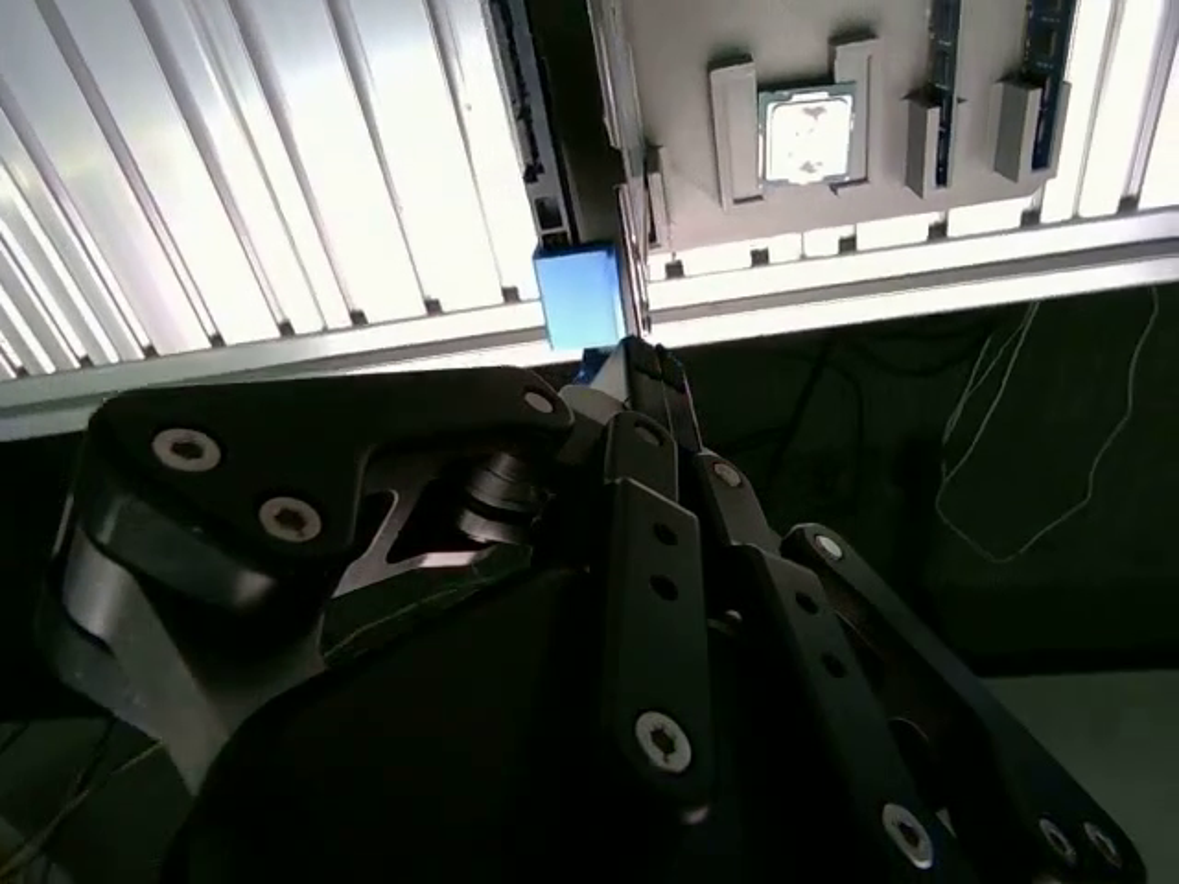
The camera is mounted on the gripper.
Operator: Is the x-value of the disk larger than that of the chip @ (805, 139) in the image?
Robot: no
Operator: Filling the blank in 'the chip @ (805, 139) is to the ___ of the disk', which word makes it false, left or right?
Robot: left
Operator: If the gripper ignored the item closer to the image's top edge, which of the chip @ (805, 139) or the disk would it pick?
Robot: the disk
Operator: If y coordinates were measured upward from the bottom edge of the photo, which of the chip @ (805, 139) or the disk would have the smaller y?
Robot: the disk
